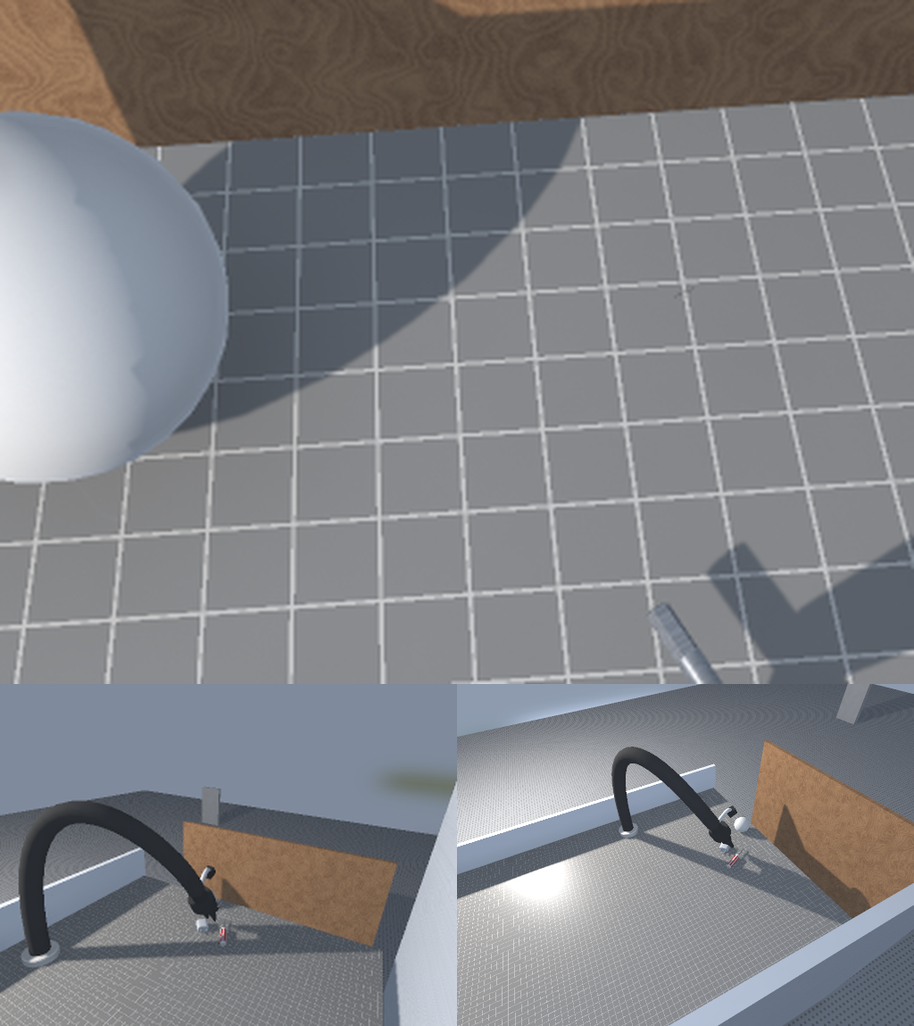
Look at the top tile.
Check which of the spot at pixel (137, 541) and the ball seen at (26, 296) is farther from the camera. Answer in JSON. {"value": "spot at pixel (137, 541)"}
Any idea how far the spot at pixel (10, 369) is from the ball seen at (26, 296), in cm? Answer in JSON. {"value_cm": 1.2}
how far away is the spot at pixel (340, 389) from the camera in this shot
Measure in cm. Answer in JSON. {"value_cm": 22.6}
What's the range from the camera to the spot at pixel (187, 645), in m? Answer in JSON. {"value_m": 0.199}
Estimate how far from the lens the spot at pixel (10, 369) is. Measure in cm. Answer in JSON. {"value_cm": 16.9}
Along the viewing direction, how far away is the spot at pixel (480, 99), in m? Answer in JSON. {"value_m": 0.709}
